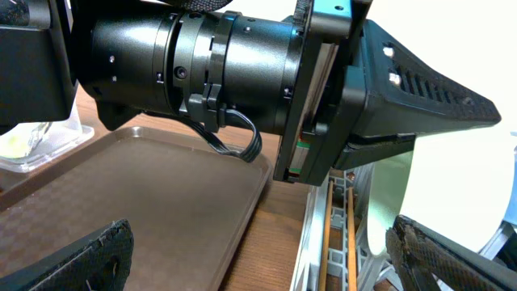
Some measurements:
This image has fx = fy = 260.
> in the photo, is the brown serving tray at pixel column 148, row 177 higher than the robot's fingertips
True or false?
true
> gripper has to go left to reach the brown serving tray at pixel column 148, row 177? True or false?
true
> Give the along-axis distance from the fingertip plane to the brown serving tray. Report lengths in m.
0.257
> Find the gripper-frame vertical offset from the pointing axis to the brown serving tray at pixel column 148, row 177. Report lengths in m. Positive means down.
0.133
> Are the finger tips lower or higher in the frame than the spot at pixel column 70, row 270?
higher
